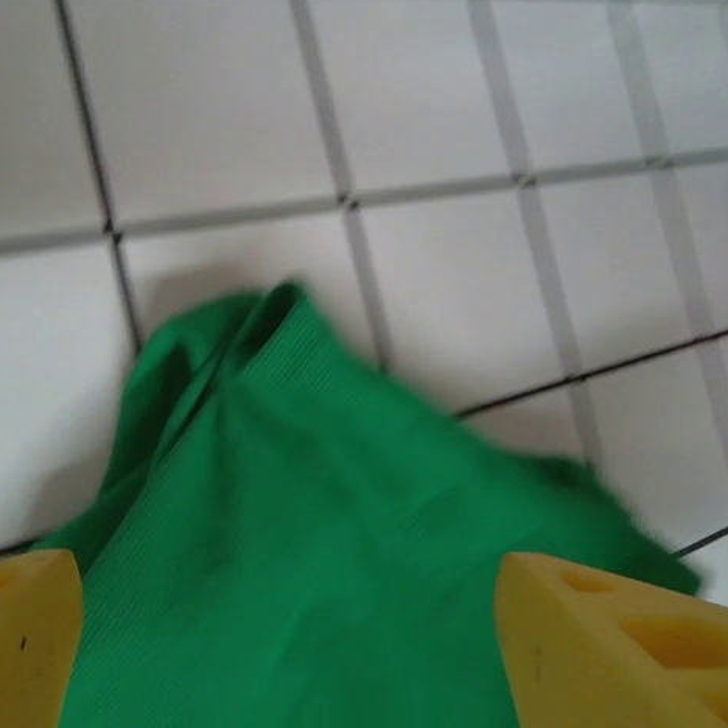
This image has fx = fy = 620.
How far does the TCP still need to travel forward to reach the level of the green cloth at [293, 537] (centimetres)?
~8.5 cm.

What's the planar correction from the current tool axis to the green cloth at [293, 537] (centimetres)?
0.3 cm to the right, 6.9 cm down.

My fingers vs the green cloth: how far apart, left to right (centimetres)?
0.3 cm to the right.

